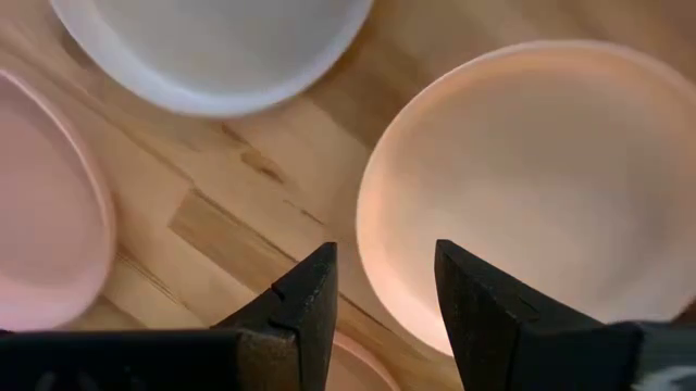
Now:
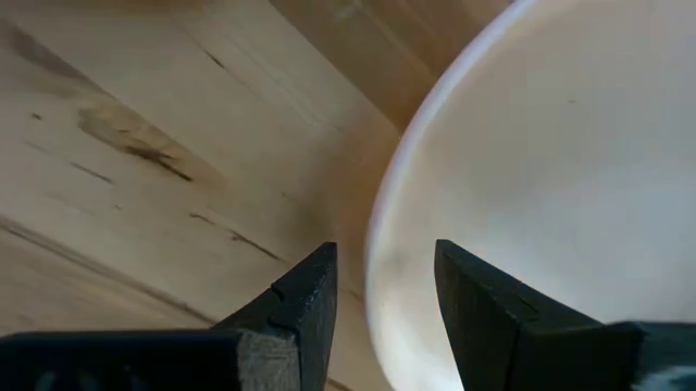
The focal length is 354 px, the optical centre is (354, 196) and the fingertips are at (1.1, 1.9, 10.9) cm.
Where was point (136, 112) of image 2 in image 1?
[263, 155]
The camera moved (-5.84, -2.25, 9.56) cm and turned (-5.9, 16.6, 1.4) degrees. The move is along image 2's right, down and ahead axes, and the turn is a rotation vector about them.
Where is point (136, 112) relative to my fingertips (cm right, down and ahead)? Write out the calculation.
Match in image 1: (263, 155)
Lens distortion: small
With the camera's turn undone = (263, 155) rotated by (5.9, -16.6, -1.4) degrees = (136, 113)
Parallax in y = 113 - 112 = 1 px, too small to triangulate
Depth: about 9.2 cm
Right of the camera = (x - centre x) * depth / focal length = (136 - 354) * 9.2 / 354 = -5.7 cm
Down from the camera = (y - centre y) * depth / focal length = (112 - 196) * 9.2 / 354 = -2.2 cm
From the fingertips = (right, down, depth) - fingertips = (-5.7, -2.2, 9.2) - (1.1, 1.9, 10.9) = (-6.8, -4.1, -1.7) cm
Between the fingers? no
